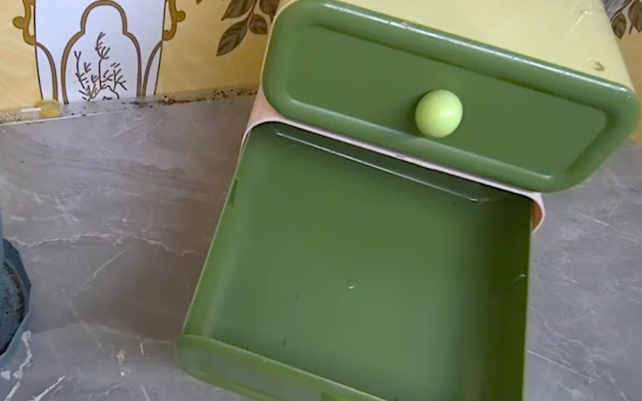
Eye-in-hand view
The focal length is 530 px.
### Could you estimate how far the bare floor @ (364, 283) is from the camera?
37.9 cm

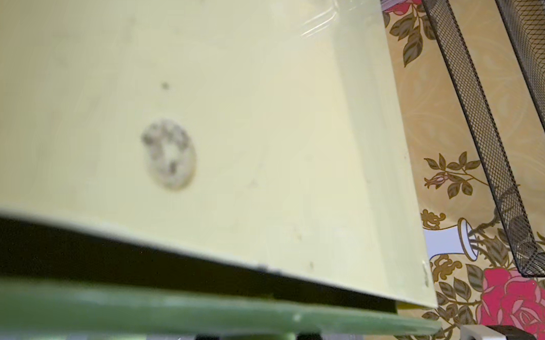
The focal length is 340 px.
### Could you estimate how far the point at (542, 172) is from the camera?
54.6 cm

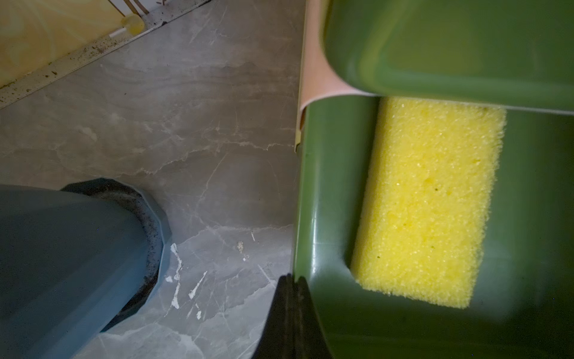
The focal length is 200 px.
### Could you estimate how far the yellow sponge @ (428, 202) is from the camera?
12.2 cm

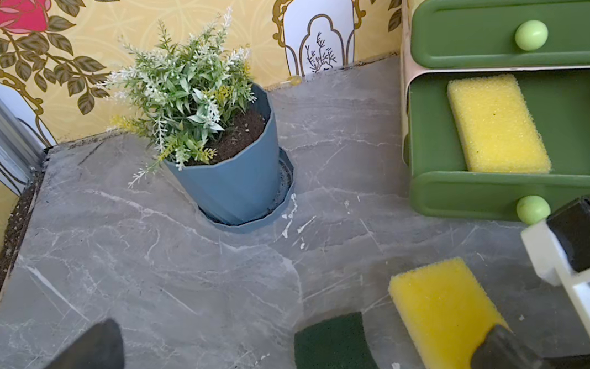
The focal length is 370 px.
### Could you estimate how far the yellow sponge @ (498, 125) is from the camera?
32.6 cm

